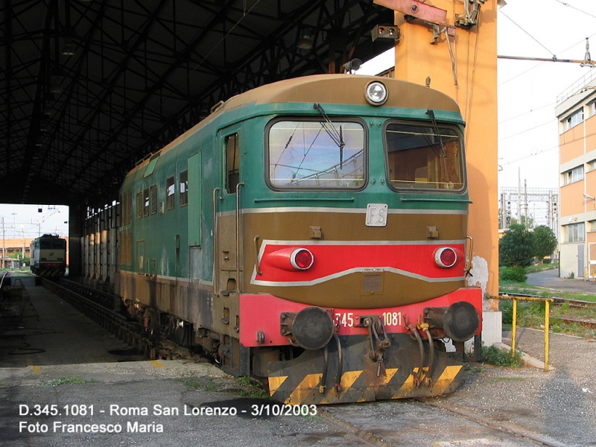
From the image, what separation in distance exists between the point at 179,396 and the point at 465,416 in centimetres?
314

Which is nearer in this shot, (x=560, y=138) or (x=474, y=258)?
(x=474, y=258)

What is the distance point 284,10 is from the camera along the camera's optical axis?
17047mm

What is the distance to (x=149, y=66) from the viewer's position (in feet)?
74.1

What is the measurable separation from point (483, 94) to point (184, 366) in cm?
644

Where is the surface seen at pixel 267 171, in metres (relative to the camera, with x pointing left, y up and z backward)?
(0.30, 0.52, -6.48)

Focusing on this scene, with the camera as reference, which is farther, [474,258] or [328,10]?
[328,10]

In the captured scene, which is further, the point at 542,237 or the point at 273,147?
the point at 542,237

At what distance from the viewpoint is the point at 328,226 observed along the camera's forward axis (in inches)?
256

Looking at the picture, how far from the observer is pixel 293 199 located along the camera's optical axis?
21.0ft

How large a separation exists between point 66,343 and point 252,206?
46.3 feet

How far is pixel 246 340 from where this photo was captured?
246 inches

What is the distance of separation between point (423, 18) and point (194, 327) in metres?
5.88

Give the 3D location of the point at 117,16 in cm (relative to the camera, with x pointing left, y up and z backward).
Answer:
(535, 613, -1905)

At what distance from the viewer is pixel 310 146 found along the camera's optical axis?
659 centimetres

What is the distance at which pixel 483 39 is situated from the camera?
35.0ft

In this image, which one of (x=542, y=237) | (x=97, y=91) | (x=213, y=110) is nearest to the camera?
(x=213, y=110)

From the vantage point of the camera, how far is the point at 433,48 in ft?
34.0

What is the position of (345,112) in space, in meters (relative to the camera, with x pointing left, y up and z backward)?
(-0.49, 1.15, -6.69)

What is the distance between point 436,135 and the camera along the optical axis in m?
7.14

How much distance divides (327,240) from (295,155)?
3.04 ft

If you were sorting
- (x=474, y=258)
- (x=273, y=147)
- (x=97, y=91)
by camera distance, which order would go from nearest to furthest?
(x=273, y=147) → (x=474, y=258) → (x=97, y=91)

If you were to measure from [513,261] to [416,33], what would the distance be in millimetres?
44796
